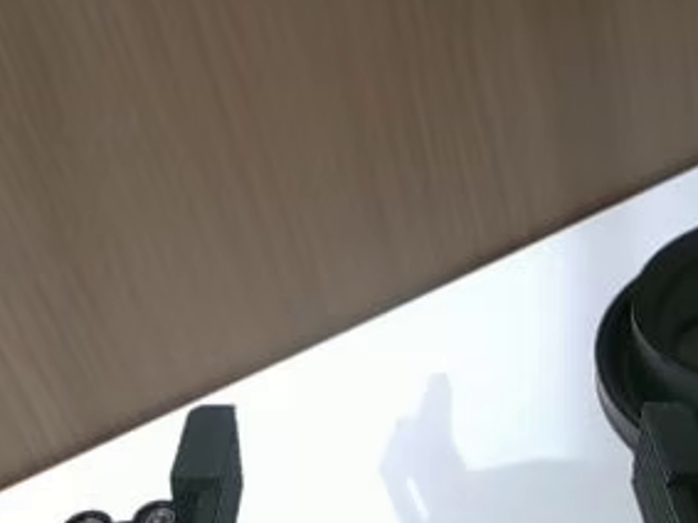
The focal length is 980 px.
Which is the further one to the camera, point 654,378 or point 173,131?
point 173,131

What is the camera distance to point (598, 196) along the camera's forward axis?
0.45 m

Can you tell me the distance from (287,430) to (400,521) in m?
0.07

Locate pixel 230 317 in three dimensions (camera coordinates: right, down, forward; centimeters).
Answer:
(-4.6, 2.2, 38.9)

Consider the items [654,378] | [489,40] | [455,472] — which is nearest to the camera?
[654,378]

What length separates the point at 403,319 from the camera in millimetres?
417

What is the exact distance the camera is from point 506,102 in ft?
1.34

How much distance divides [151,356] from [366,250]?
0.314 ft

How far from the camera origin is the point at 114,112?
34.3 cm

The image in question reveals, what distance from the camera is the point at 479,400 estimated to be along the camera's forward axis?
0.36 metres

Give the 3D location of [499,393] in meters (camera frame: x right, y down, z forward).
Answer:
(0.057, 0.050, 0.367)

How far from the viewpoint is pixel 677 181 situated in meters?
0.47

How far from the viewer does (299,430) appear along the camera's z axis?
0.37 metres

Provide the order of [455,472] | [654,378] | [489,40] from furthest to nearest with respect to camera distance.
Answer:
[489,40]
[455,472]
[654,378]

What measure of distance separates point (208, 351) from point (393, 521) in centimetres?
11.2

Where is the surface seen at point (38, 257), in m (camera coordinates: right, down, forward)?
(-0.109, -0.002, 0.349)

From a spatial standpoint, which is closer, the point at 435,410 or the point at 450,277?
the point at 435,410

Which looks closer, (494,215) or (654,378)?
(654,378)

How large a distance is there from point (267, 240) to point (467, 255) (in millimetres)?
96

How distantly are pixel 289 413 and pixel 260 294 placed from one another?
4.9 centimetres

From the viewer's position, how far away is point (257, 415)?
38.0 centimetres

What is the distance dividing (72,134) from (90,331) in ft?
0.24

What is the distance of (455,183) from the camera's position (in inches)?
16.28
